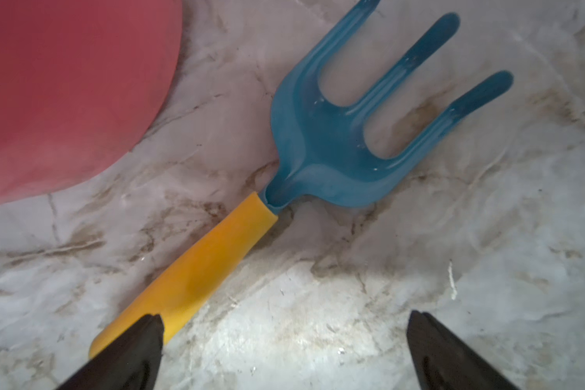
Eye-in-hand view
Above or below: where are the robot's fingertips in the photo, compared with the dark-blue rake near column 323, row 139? below
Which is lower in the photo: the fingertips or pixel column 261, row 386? pixel column 261, row 386
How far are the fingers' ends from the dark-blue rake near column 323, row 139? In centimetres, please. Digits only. 7.4
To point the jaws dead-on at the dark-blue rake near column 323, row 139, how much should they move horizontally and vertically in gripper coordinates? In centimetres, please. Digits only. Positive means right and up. [1.6, 4.8]
